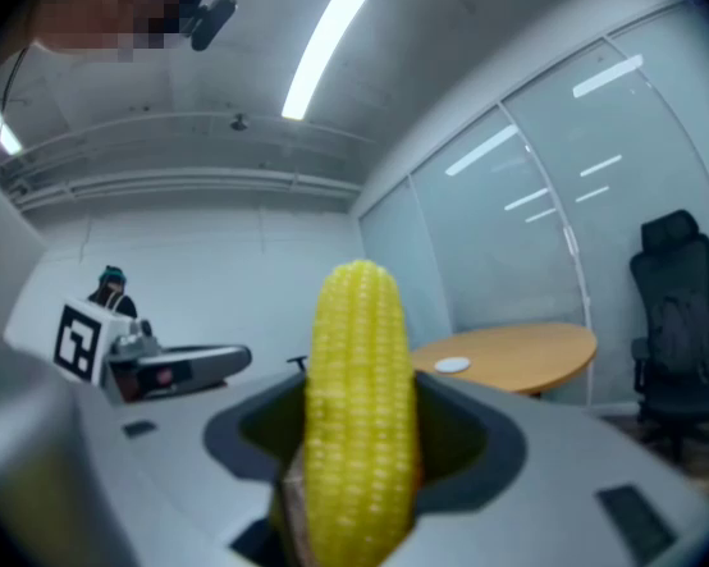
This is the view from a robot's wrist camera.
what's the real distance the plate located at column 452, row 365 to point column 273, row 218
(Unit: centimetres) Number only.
256
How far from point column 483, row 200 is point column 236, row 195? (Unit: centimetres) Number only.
282
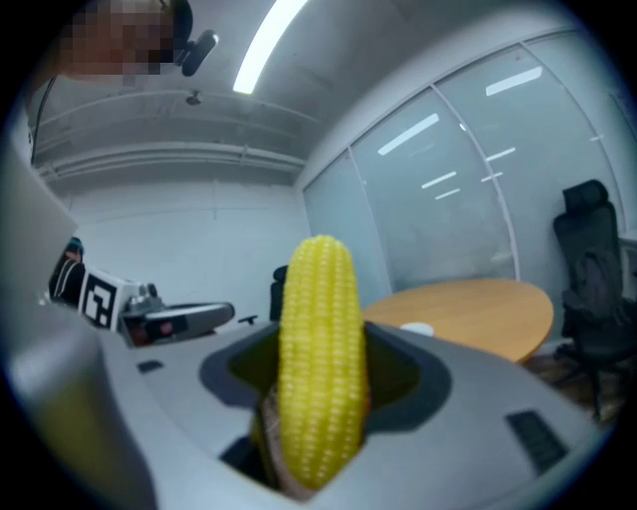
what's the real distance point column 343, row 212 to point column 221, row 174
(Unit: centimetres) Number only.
191
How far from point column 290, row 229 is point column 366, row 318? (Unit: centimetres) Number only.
184
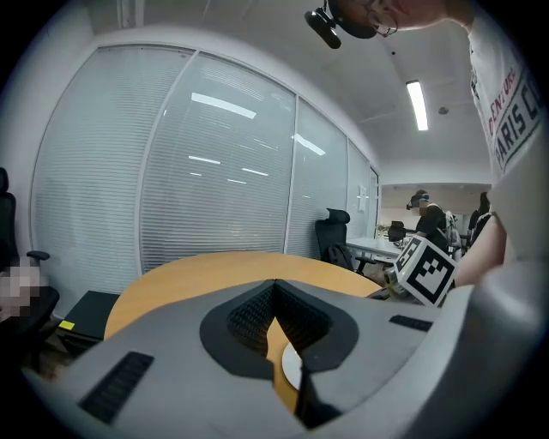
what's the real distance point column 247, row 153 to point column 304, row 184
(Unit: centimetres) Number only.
61
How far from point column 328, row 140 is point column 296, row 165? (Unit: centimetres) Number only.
73
